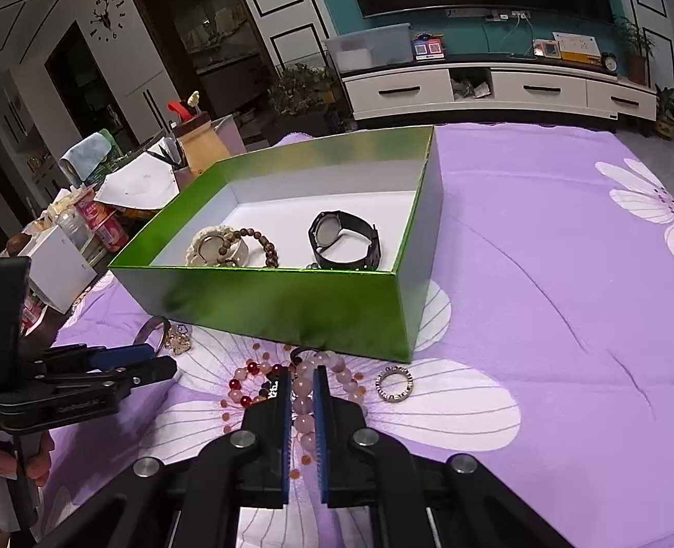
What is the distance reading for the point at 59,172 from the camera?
2.467 metres

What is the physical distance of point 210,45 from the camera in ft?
10.228

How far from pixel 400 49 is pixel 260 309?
71.03 inches

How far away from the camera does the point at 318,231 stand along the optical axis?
0.275m

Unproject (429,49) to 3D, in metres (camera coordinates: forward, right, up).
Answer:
(1.407, 0.550, 1.262)

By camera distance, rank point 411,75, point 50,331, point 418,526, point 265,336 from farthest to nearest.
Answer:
1. point 411,75
2. point 50,331
3. point 265,336
4. point 418,526

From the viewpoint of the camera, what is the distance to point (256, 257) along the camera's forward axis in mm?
313

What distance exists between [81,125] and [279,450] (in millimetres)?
4284

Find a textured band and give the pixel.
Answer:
(394, 382)

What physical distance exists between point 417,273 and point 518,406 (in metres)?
0.097

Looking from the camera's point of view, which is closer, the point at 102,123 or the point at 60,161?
the point at 60,161

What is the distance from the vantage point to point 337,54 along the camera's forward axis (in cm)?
149.5

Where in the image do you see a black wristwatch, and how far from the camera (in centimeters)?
(345, 241), 29.2 centimeters

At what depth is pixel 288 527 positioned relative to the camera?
0.126m

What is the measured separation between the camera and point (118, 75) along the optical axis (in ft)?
6.550

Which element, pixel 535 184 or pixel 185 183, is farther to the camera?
pixel 185 183

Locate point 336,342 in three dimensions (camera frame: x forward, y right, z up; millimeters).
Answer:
(195, 0, -43)

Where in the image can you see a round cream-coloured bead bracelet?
(196,244)

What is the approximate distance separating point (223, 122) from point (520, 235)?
533 millimetres

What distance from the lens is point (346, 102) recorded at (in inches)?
72.07
